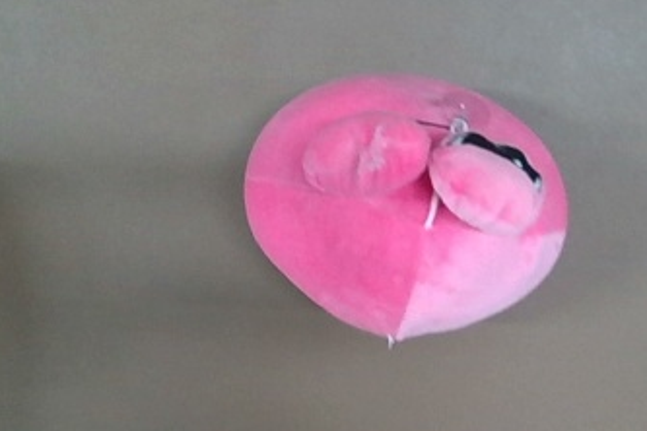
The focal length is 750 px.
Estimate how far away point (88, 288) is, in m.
0.539
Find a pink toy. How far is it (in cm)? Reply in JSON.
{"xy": [407, 202], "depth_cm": 35.9}
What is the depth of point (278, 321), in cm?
53.9
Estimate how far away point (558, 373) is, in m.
0.539
